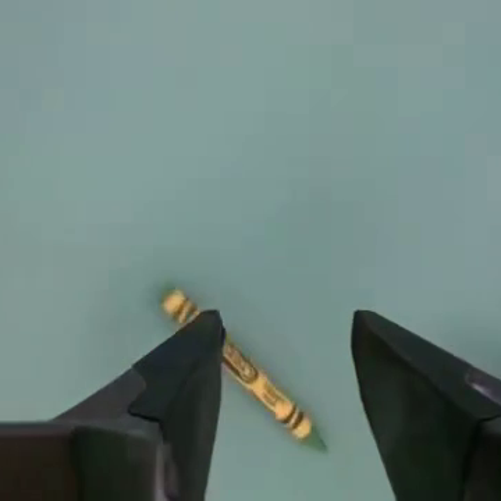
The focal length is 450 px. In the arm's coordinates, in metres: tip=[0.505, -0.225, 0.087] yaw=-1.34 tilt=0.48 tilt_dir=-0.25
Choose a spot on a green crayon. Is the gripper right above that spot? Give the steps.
Green crayon: pixel (242, 365)
Going straight down, the gripper lands at: (224, 314)
Offset right in the picture ~ 0.006 m
Offset up in the picture ~ -0.021 m
Picture right, in the arm's axes = (cos(yaw), sin(yaw)) = (cos(-1.34), sin(-1.34)) = (0.229, -0.973)
Picture up, in the arm's axes = (-sin(yaw), cos(yaw)) = (0.973, 0.229)
Move = offset right * picture right + offset up * picture up = 0.006 * (0.229, -0.973) + (-0.021) * (0.973, 0.229) = (-0.019, -0.011) m
Goal = tip + move = (0.505, -0.225) + (-0.019, -0.011) = (0.486, -0.236) m
Distance to move = sqrt((-0.019)**2 + (-0.011)**2) = 0.022 m
Lined up (within 0.02 m)? 0.022 >= 0.02, so no
